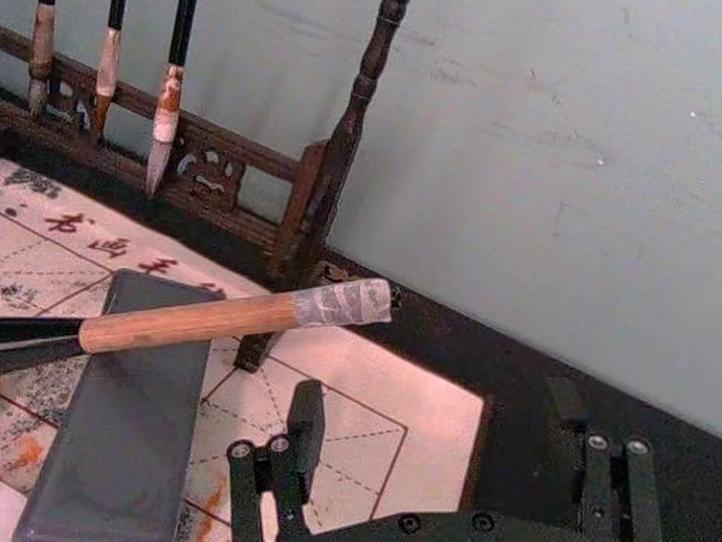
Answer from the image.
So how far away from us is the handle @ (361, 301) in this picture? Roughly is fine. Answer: ~18cm.
